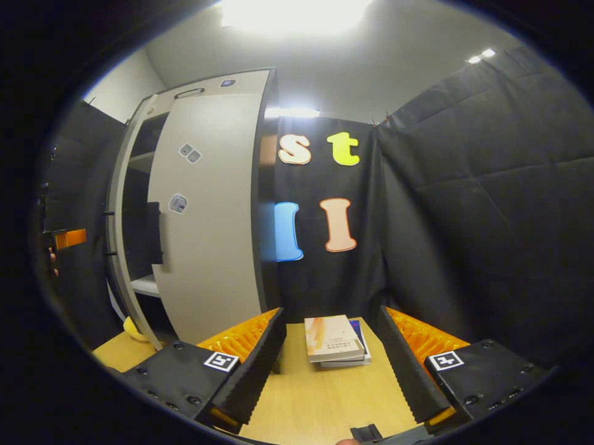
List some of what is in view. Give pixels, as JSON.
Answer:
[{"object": "wooden table", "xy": [318, 401]}]

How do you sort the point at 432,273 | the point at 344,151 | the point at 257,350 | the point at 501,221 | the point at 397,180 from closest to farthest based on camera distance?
the point at 257,350, the point at 501,221, the point at 432,273, the point at 397,180, the point at 344,151

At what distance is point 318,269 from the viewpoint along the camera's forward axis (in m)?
0.94

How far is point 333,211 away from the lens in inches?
39.14

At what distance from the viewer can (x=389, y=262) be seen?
938 mm

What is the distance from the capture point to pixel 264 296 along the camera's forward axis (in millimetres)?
437

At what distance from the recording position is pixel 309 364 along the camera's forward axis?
0.53m

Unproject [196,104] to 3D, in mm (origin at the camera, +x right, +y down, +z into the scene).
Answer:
(-357, -434, 479)

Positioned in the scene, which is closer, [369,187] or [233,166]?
[233,166]

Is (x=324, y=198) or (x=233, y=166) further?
(x=324, y=198)

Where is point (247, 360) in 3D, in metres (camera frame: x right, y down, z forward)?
(-0.030, 0.079, 0.077)

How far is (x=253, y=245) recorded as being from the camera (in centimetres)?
43.8

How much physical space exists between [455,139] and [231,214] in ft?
2.75

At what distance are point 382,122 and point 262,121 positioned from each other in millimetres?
997

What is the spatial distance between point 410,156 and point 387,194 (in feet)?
0.95

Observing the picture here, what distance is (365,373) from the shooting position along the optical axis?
0.44 metres

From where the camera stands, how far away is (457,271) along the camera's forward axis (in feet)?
1.77

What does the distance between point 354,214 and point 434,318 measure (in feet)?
2.39
